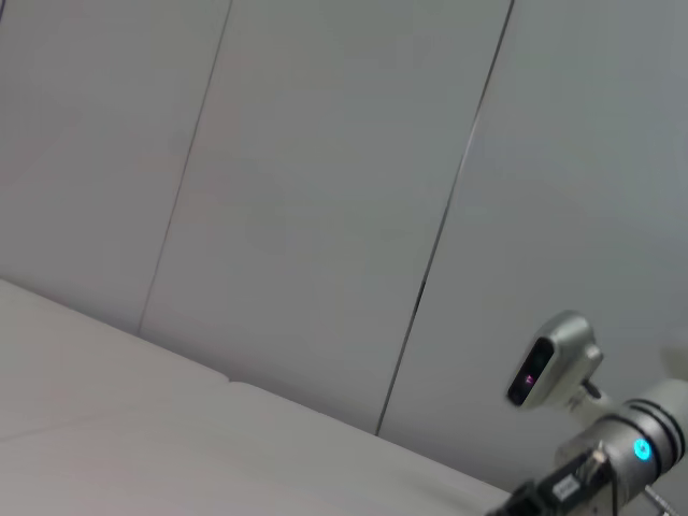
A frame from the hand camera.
real distance the spot at (185, 215) to the spot at (116, 402) (centimetres): 35.8
Distance (the spot at (94, 205), the spot at (204, 130)) (centimetres): 21.7
the spot at (438, 16) depth from viewpoint (centimetres): 85.5
sensor-to-spot at (185, 215) distance (centimetres): 96.8
camera-nearest of the spot at (94, 205) and the spot at (116, 402): spot at (116, 402)
range the spot at (438, 16) to the spot at (441, 419) (centimetres): 52.1
